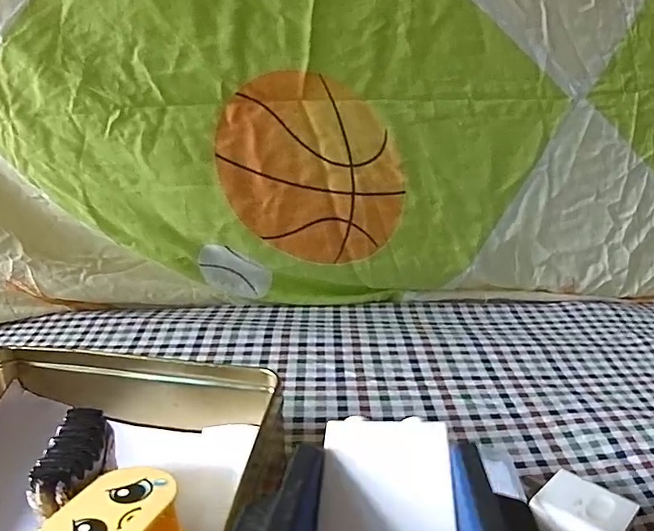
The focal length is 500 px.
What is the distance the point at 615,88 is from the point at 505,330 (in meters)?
0.26

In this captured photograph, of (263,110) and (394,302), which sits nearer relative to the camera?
(263,110)

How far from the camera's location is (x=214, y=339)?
0.39m

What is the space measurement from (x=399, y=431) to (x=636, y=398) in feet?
0.92

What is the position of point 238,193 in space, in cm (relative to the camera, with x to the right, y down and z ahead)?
(-7.2, -5.8, 39.0)

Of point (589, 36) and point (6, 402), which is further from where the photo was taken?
point (589, 36)

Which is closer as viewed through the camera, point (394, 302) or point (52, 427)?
point (52, 427)

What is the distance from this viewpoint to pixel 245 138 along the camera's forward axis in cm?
37.8

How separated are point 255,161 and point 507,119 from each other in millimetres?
215

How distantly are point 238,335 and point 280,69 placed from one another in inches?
8.43

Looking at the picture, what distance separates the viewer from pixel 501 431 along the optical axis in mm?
275

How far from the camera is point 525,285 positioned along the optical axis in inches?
18.00

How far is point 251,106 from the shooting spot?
0.37 m

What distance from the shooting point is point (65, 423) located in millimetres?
207

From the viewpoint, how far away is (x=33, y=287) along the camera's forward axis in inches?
16.24

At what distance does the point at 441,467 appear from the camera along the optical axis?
0.351 feet

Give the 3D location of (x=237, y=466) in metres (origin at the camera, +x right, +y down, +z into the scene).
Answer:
(-0.049, 0.103, 0.239)

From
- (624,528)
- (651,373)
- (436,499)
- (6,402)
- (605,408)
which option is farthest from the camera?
(651,373)

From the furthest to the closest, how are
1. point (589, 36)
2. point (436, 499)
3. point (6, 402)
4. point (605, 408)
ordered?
point (589, 36) > point (605, 408) > point (6, 402) > point (436, 499)

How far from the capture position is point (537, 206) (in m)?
0.42

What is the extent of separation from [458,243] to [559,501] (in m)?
0.27

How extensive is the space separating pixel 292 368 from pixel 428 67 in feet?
0.86

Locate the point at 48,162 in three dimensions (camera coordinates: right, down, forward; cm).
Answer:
(-24.0, -9.5, 37.1)
